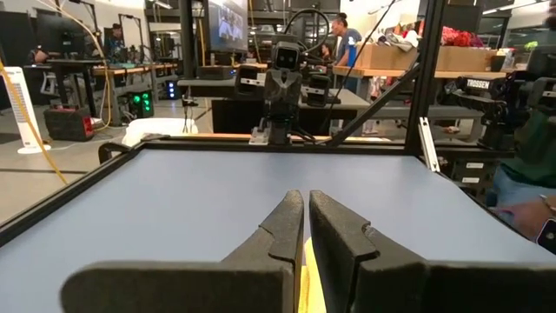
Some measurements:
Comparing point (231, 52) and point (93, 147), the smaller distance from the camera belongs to point (231, 52).
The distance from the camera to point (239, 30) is 1.46 m.
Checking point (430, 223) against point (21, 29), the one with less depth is point (430, 223).
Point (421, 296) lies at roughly 0.04 m from the camera.
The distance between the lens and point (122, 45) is 3.98 m.
